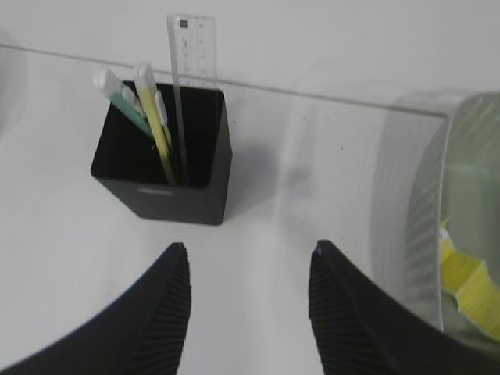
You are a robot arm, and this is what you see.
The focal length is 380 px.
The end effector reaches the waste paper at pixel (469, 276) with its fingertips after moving 165 mm right, 114 mm down and 123 mm forward.
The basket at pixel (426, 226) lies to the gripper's right.
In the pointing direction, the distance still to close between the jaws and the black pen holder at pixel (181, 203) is 128 mm.
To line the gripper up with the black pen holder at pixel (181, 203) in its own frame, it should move 42 mm left and 53 mm down.
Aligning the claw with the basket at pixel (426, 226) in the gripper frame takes 117 mm right and 61 mm down.
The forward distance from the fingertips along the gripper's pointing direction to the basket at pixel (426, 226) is 109 mm.
